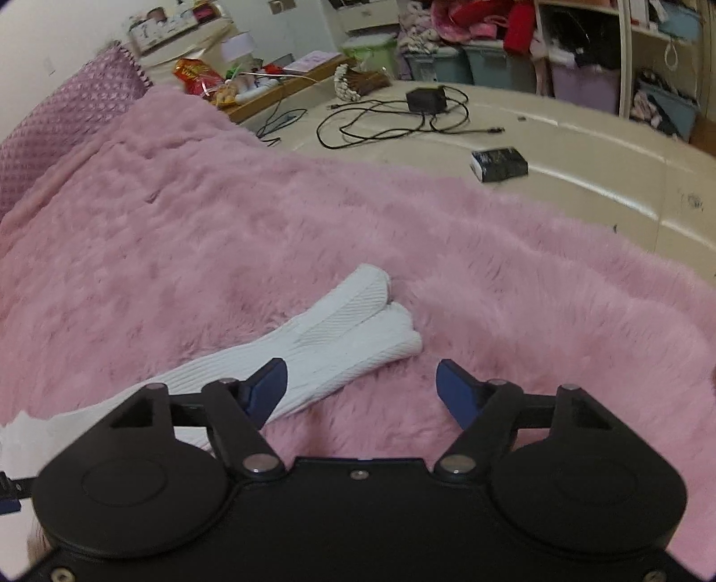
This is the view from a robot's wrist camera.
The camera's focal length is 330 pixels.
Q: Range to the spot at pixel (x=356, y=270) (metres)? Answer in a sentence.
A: Along the camera's viewing axis, the spot at pixel (x=356, y=270) is 0.233 m out.
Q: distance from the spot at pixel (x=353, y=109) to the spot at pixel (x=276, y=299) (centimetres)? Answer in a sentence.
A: Going straight from the spot at pixel (x=353, y=109) to the spot at pixel (x=276, y=299) covers 59.3 cm.
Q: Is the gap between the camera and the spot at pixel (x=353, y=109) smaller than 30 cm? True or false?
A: False
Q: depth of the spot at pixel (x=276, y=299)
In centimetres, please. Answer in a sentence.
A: The spot at pixel (x=276, y=299) sits 25.6 cm from the camera.
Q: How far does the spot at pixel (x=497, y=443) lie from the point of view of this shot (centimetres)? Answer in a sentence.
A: The depth of the spot at pixel (x=497, y=443) is 6.3 cm.
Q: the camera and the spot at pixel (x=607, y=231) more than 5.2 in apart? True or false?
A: True
